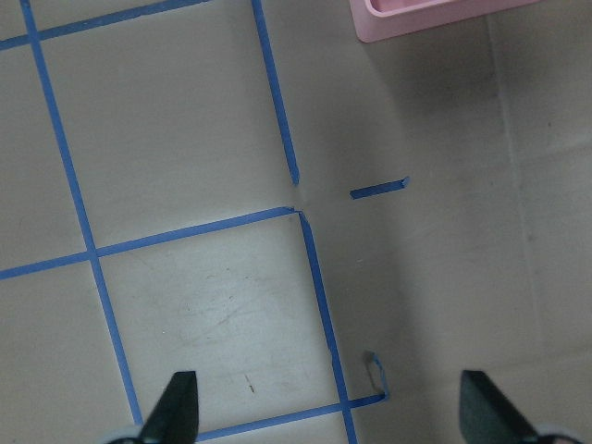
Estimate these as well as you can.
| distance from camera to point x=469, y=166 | 473 mm |
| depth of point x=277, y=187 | 474 mm |
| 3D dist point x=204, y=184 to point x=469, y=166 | 293 mm |
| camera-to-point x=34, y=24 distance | 454 mm |
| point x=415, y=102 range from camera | 466 mm |
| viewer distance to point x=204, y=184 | 474 mm |
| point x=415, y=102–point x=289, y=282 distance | 243 mm |
